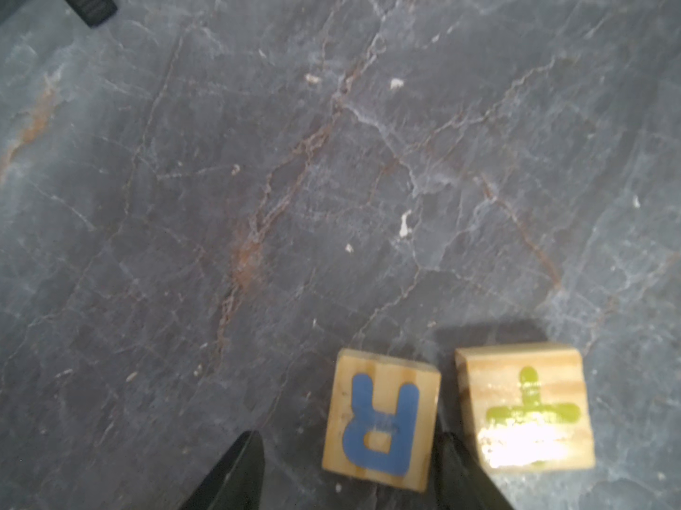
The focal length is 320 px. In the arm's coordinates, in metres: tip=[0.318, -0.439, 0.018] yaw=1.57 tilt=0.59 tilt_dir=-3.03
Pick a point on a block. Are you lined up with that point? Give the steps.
Block: at (380, 429)
Going straight down, the gripper lands at: (344, 452)
Offset right in the image ≈ 0.011 m
Offset up in the image ≈ 0.009 m
Image right, in the arm's axes = (cos(yaw), sin(yaw)) = (cos(1.57), sin(1.57)) = (0.001, 1.000)
Image up, in the arm's axes = (-sin(yaw), cos(yaw)) = (-1.000, 0.001)
Move = offset right · image right + offset up · image up = 0.011 · (0.001, 1.000) + 0.009 · (-1.000, 0.001) = (-0.009, 0.011) m
New position = tip + move = (0.318, -0.439) + (-0.009, 0.011) = (0.309, -0.428) m
Length of the move = √((-0.009)² + 0.011²) = 0.014 m
Lined up (within 0.02 m)? 0.014 < 0.02, so yes
